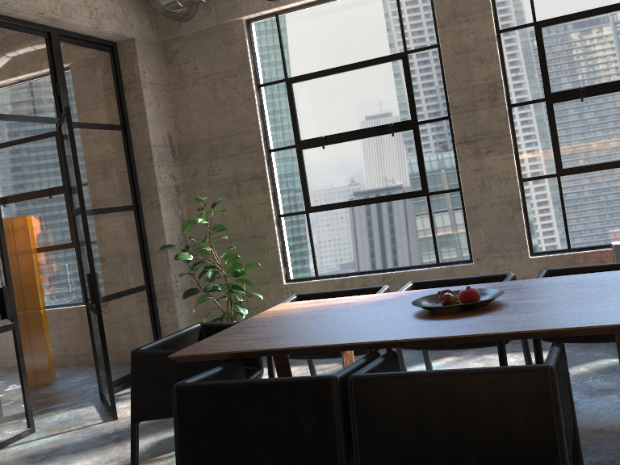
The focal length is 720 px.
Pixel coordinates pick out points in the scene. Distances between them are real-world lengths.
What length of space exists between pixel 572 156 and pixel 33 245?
16.8ft

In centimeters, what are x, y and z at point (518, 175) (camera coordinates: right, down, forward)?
(173, -47, 594)

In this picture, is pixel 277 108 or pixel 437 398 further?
pixel 277 108

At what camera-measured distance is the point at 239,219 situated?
6.89 meters

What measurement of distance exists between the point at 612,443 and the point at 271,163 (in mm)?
4132

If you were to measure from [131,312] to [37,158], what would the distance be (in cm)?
245

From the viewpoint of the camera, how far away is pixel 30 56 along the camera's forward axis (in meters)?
5.67

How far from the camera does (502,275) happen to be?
4430 mm

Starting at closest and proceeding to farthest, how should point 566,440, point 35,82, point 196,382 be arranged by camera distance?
point 566,440
point 196,382
point 35,82

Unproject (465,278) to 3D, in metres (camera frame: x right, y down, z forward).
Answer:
(0.98, 0.29, 4.54)

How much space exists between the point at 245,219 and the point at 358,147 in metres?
1.31

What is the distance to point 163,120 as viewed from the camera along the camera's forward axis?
690 centimetres

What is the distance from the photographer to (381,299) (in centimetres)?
403

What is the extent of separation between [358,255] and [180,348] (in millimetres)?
2770

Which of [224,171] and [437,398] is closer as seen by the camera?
[437,398]

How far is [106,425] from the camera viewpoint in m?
5.17

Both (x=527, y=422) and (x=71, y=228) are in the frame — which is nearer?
(x=527, y=422)

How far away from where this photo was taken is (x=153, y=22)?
6949 mm

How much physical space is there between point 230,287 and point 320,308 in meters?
2.55

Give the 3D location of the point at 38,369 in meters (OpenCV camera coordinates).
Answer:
(-2.61, 1.31, 6.91)

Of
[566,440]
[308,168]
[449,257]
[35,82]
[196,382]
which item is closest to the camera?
[566,440]

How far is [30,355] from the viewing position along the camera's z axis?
6890 mm

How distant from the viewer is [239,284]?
696 centimetres
